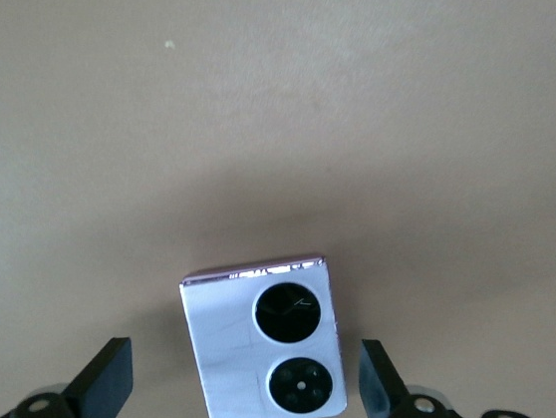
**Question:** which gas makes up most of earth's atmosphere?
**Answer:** nitrogen

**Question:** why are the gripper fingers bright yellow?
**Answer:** they're not, they're black

**Question:** What distance separates the point at (x=457, y=417) from the point at (x=356, y=99)? Give it in cm. A rough figure will do.
**Answer:** About 14 cm.

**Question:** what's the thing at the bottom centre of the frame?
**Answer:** looks like a phone

**Question:** Could you estimate how far the point at (x=103, y=337) is from the camera? Give it in cm. A rough figure will do.
**Answer:** About 21 cm.

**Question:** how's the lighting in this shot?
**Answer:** Fairly dim and soft, with a blurry shadow across the middle of the surface.

